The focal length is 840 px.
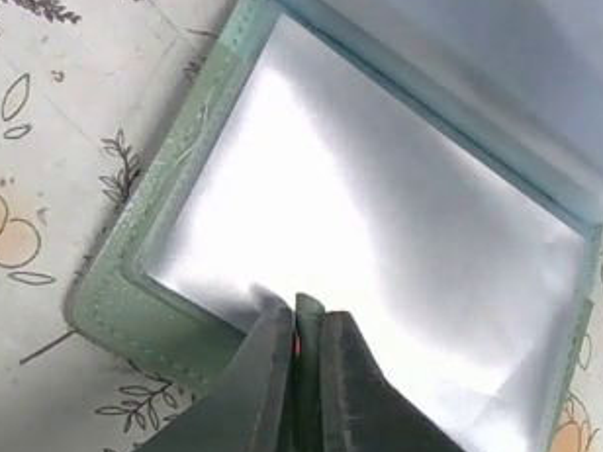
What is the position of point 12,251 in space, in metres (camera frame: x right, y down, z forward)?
(-0.048, 0.004, 0.142)

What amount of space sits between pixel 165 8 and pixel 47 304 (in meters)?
0.06

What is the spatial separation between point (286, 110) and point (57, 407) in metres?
0.07

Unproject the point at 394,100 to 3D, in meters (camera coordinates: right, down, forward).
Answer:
(0.020, -0.026, 0.176)

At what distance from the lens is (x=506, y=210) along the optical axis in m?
0.18

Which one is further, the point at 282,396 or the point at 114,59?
the point at 114,59

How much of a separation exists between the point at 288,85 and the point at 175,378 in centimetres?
6.1

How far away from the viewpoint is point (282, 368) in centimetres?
11.3

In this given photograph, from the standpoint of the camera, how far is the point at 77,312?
0.476ft

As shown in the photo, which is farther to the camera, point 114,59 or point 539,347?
point 539,347

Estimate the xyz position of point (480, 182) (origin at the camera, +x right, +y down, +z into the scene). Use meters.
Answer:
(0.039, -0.009, 0.183)

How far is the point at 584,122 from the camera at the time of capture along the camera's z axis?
0.19 m

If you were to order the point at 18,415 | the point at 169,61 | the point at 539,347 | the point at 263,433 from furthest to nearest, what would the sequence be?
1. the point at 539,347
2. the point at 169,61
3. the point at 18,415
4. the point at 263,433

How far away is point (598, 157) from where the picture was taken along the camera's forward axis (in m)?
0.19

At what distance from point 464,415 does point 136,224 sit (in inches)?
3.07

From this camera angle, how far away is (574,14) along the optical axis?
0.631 feet

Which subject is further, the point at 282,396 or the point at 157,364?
the point at 157,364

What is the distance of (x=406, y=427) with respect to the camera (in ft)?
0.30

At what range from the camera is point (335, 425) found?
9.3cm

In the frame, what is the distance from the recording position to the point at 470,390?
174 mm

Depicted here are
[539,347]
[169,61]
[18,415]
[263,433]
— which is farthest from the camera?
[539,347]

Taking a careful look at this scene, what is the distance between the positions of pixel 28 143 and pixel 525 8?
110 millimetres
